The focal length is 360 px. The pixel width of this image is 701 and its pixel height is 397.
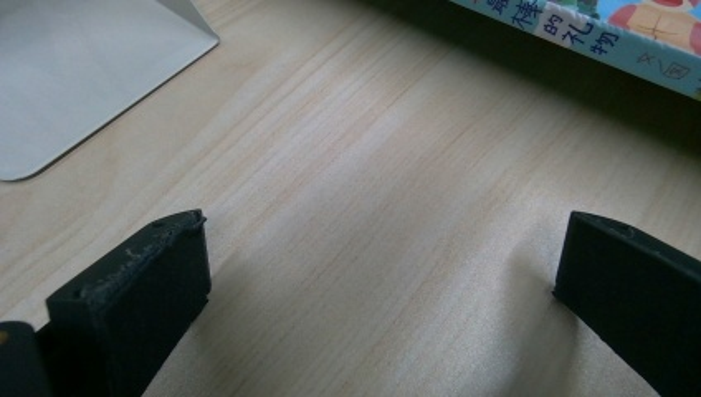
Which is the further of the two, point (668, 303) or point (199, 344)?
point (199, 344)

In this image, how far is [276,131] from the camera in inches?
4.73

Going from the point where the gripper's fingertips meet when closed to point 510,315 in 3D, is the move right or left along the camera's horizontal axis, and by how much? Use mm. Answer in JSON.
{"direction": "right", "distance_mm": 32}

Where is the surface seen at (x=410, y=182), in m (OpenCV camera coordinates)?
(0.019, -0.005, 0.111)

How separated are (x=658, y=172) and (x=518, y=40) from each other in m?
0.068

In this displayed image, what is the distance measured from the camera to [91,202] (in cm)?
10.8

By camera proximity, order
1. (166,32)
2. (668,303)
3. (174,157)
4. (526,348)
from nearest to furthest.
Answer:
1. (668,303)
2. (526,348)
3. (174,157)
4. (166,32)

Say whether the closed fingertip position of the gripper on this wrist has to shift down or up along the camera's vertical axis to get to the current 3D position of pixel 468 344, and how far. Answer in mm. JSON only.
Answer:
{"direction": "down", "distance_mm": 29}

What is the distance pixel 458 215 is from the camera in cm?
10.6

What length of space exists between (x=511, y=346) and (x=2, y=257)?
0.140 metres

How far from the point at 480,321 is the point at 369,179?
5.1 centimetres

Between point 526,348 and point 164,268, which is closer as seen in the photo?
point 164,268

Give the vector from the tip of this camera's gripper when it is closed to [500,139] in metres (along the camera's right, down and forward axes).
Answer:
(0.040, -0.027, 0.004)

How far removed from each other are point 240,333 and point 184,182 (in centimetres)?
5.0

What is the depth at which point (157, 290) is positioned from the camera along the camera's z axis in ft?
0.208

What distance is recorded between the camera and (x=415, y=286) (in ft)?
0.317

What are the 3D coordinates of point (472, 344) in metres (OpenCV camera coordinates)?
(0.031, 0.037, 0.090)

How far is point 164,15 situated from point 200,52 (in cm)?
2.8

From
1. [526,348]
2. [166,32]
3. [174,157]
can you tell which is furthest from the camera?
[166,32]

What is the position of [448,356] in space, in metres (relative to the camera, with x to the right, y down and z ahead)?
(0.024, 0.039, 0.089)

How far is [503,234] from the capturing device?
0.103 metres

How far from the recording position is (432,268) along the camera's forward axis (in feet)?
0.324

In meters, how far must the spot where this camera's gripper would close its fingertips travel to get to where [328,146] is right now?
0.030

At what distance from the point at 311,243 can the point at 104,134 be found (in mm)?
81

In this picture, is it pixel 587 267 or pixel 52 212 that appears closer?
pixel 587 267

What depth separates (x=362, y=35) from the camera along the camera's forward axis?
141 millimetres

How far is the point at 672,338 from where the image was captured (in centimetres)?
6.0
